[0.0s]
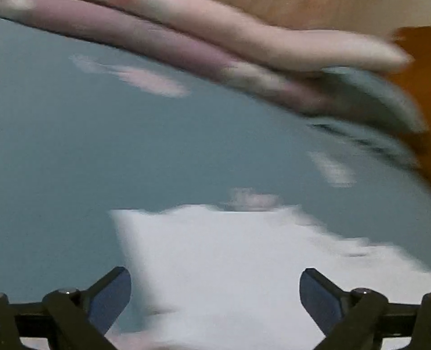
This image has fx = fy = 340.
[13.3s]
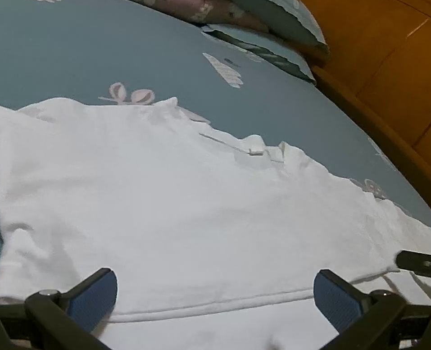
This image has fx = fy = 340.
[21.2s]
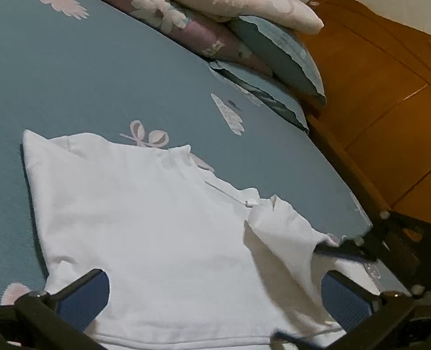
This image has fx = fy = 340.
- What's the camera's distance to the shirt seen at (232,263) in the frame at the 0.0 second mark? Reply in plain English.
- Measured from the camera, the shirt seen at (232,263) in the frame at the 0.0 second mark is 0.282 m away.
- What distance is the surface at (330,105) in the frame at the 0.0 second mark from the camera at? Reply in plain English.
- The camera sees the surface at (330,105) in the frame at the 0.0 second mark at a depth of 0.966 m.
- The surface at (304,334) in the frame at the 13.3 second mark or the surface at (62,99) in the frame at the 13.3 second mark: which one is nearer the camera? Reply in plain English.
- Of the two, the surface at (304,334) in the frame at the 13.3 second mark and the surface at (62,99) in the frame at the 13.3 second mark, the one nearest the camera is the surface at (304,334) in the frame at the 13.3 second mark.
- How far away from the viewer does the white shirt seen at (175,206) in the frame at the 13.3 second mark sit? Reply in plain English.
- The distance from the camera to the white shirt seen at (175,206) in the frame at the 13.3 second mark comes out to 0.221 m.
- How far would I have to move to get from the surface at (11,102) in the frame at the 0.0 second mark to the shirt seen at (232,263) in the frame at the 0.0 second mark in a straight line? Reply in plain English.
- The vector from the surface at (11,102) in the frame at the 0.0 second mark to the shirt seen at (232,263) in the frame at the 0.0 second mark has a length of 0.334 m.
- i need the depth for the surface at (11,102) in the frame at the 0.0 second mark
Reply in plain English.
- From the lens, the surface at (11,102) in the frame at the 0.0 second mark is about 0.364 m away.
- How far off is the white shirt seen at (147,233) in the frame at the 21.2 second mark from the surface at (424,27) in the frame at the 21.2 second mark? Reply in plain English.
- The vector from the surface at (424,27) in the frame at the 21.2 second mark to the white shirt seen at (147,233) in the frame at the 21.2 second mark has a length of 1.423 m.
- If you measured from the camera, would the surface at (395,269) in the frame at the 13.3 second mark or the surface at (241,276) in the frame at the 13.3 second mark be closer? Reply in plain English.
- Comparing the surface at (395,269) in the frame at the 13.3 second mark and the surface at (241,276) in the frame at the 13.3 second mark, the smaller distance from the camera belongs to the surface at (241,276) in the frame at the 13.3 second mark.
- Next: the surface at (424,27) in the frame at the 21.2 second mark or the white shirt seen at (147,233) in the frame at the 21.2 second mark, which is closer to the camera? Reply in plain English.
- Looking at the surface at (424,27) in the frame at the 21.2 second mark and the white shirt seen at (147,233) in the frame at the 21.2 second mark, what sits nearer the lens is the white shirt seen at (147,233) in the frame at the 21.2 second mark.
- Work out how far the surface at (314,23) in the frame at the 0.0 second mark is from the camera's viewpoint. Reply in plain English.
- The surface at (314,23) in the frame at the 0.0 second mark has a depth from the camera of 2.204 m.
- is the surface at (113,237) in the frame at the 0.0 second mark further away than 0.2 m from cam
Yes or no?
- Yes
